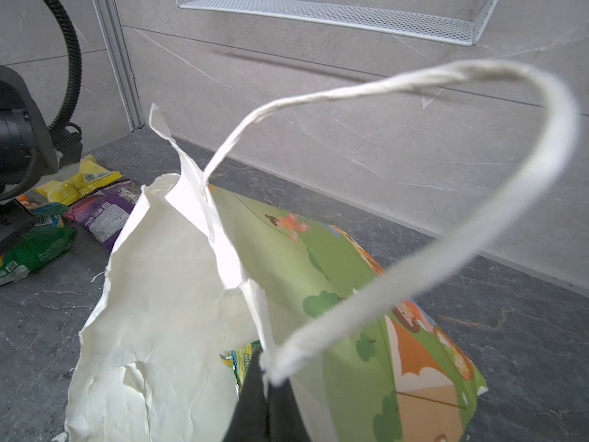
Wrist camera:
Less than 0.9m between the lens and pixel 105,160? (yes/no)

yes

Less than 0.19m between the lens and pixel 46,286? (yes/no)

no

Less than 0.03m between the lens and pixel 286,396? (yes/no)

no

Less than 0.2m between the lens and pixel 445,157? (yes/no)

no

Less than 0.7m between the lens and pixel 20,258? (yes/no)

yes

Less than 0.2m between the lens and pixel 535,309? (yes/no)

no

